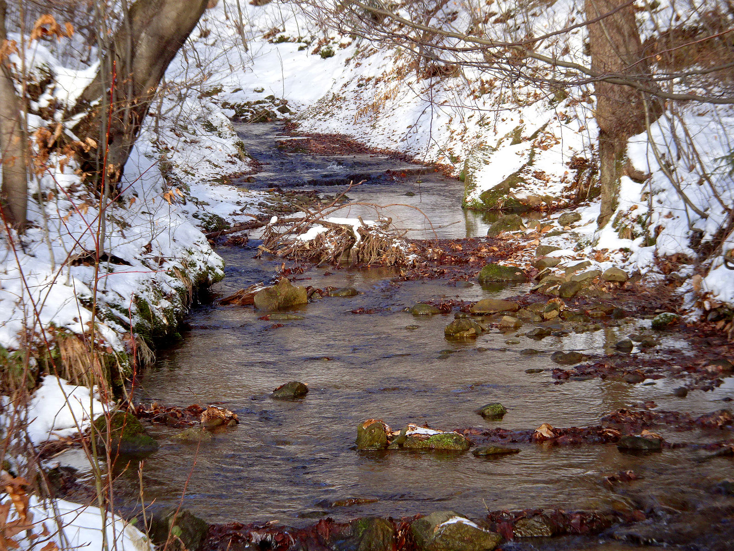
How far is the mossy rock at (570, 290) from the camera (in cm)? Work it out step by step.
Endpoints: (558, 289), (581, 289)
Real size ≈ 17.6 cm
Size in the image = 581 - 558 = 23 px
Focal length ≈ 2220 px
Depth = focal length × real size / size in the image = 2220 × 17.6 / 23 = 1698.8 cm
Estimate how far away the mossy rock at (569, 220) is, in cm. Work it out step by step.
Endpoints: (557, 221), (581, 215)
Real size ≈ 22.6 cm
Size in the image = √((581 - 557)² + (221 - 215)²) = 25 px
Depth = focal length × real size / size in the image = 2220 × 22.6 / 25 = 2006.9 cm
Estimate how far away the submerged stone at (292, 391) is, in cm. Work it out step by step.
Endpoints: (272, 391), (308, 390)
Real size ≈ 21.8 cm
Size in the image = √((308 - 272)² + (391 - 390)²) = 36 px
Depth = focal length × real size / size in the image = 2220 × 21.8 / 36 = 1344.3 cm
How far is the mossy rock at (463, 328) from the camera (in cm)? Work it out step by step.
Endpoints: (444, 332), (482, 330)
Real size ≈ 27.9 cm
Size in the image = √((482 - 444)² + (332 - 330)²) = 38 px
Depth = focal length × real size / size in the image = 2220 × 27.9 / 38 = 1629.9 cm
